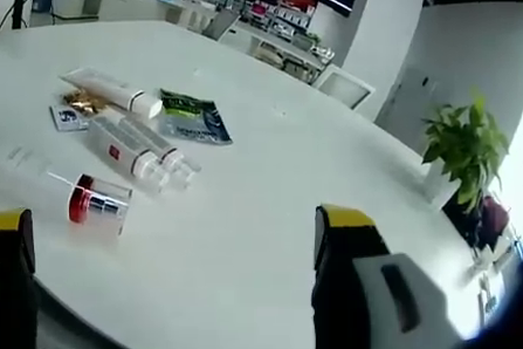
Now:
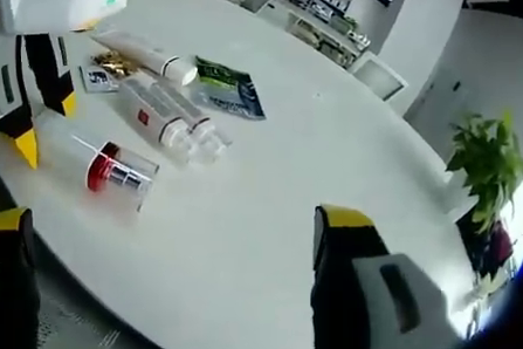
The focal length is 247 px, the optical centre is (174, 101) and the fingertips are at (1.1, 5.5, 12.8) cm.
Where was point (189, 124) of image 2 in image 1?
[158, 155]
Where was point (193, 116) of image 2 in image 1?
[161, 147]
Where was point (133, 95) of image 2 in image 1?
[103, 131]
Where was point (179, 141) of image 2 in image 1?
[150, 172]
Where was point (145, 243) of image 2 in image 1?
[128, 264]
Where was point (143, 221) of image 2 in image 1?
[123, 246]
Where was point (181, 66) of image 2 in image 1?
[147, 99]
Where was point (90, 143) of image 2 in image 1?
[66, 178]
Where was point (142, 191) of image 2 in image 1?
[120, 216]
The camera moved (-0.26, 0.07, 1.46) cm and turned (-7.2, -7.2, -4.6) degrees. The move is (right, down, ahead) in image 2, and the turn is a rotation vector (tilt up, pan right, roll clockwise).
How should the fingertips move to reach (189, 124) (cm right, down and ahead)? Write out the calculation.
In image 1: (158, 155)
Lens distortion: small
Without the rotation = (158, 155) rotated by (7.2, 7.2, 4.6) degrees = (186, 123)
Shift in x = 186 - 189 = -3 px, too small to triangulate
Estimated depth ~ 26.6 cm
Right of the camera = (x - centre x) * depth / focal length = (189 - 174) * 26.6 / 247 = 1.6 cm
Down from the camera = (y - centre y) * depth / focal length = (124 - 101) * 26.6 / 247 = 2.5 cm
Offset = (right, down, depth) - fingertips = (1.6, 2.5, 26.6) - (1.1, 5.5, 12.8) = (0.5, -3.0, 13.8) cm
Between the fingers? no
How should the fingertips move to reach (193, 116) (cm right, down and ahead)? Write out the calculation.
In image 1: (161, 147)
Lens distortion: small
Without the rotation = (161, 147) rotated by (7.2, 7.2, 4.6) degrees = (190, 116)
Shift in x = 190 - 193 = -3 px, too small to triangulate
Estimated depth ~ 27.7 cm
Right of the camera = (x - centre x) * depth / focal length = (193 - 174) * 27.7 / 247 = 2.1 cm
Down from the camera = (y - centre y) * depth / focal length = (116 - 101) * 27.7 / 247 = 1.7 cm
Offset = (right, down, depth) - fingertips = (2.1, 1.7, 27.7) - (1.1, 5.5, 12.8) = (1.0, -3.8, 14.9) cm
Between the fingers? no
